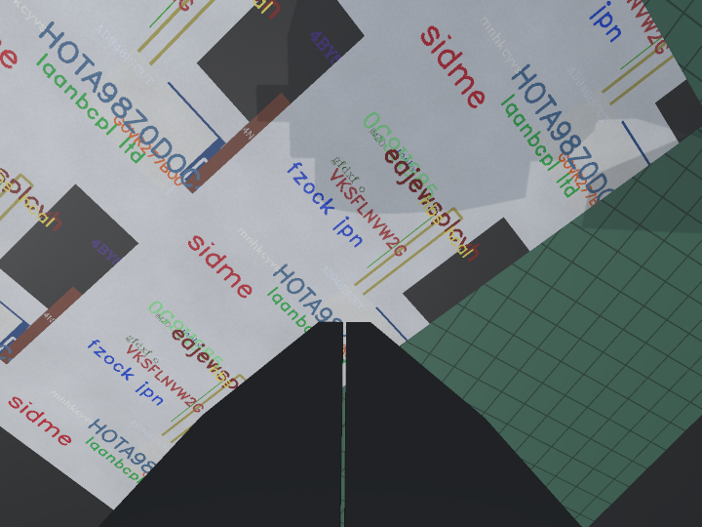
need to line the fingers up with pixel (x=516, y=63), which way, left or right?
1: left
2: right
2
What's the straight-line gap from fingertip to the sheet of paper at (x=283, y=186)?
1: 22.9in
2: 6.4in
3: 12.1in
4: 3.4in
4
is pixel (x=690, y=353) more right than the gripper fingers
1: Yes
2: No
1
